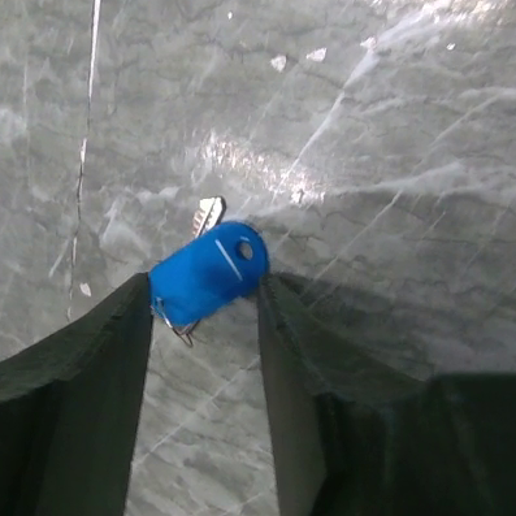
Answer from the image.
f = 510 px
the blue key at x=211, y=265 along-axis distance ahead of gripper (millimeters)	6
